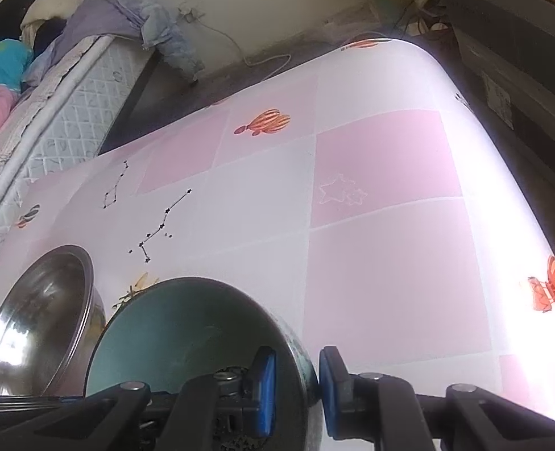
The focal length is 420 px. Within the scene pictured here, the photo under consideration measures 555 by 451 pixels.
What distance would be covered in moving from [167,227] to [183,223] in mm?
19

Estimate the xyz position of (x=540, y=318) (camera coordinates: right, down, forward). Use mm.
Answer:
(137, 46, 187)

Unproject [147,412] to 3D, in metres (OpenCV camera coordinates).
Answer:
(-0.030, 0.042, 0.087)

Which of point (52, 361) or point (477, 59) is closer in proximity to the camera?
point (52, 361)

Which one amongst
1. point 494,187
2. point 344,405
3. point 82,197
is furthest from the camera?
point 82,197

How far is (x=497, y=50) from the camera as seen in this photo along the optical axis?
0.63 metres

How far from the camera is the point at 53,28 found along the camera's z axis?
1.37 meters

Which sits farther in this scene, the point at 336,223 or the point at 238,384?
the point at 336,223

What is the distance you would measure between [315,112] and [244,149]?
2.92 inches

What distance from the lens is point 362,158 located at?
1.019ft

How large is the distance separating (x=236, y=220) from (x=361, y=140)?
11.5 cm

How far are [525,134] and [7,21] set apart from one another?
1997 millimetres

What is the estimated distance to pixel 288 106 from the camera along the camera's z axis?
0.41m

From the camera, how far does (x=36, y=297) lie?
1.125 ft

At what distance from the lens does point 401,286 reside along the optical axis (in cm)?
22.9

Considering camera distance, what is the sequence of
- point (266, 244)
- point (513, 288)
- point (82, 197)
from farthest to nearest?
point (82, 197) → point (266, 244) → point (513, 288)

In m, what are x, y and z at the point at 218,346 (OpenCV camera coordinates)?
(-0.027, 0.054, 0.184)

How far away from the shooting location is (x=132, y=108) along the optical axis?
137.9 cm

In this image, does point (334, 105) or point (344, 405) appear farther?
point (334, 105)

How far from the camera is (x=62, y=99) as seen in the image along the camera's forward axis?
1.05 meters

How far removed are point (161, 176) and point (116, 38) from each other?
115.0 centimetres

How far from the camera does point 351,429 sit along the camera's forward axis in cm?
9.4

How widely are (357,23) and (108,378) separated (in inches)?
62.84
